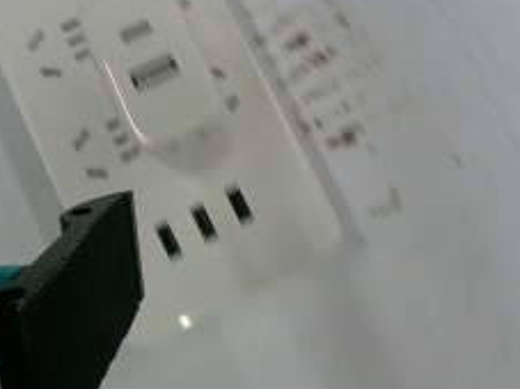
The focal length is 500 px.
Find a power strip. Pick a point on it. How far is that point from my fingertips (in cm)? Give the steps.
Where the fingertips would meet: pixel (325, 216), depth ≈ 11.2 cm
Power strip: pixel (138, 85), depth ≈ 18.1 cm
Forward = object depth - fingertip depth = 18.1 - 11.2 = 6.9 cm
Right of the fingertips ≈ -6.2 cm
Down from the fingertips ≈ -4.3 cm
Straight-line distance = √(forward² + right² + down²) = √(6.9² + (-6.2)² + (-4.3)²) = 10.2 cm
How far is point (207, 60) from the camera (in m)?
0.182
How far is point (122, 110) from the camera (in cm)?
18.1
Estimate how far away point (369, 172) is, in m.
0.205
